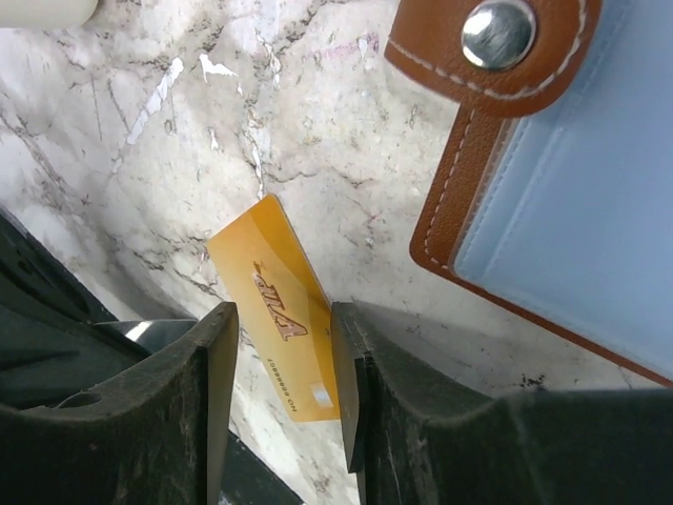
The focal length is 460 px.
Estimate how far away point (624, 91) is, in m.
0.068
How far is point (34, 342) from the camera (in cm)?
20.9
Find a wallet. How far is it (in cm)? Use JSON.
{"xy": [585, 223], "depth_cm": 7.7}
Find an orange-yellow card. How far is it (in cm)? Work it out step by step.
Location: (257, 253)
Opposite edges: (239, 218), (336, 418)
Size in pixels = √((336 − 239)² + (418 − 218)²) = 222 px
Actual size ≈ 8.6 cm
Distance from the camera = focal length × actual size / size in pixels = 460 × 8.6 / 222 = 17.8 cm
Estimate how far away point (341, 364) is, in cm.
14.0
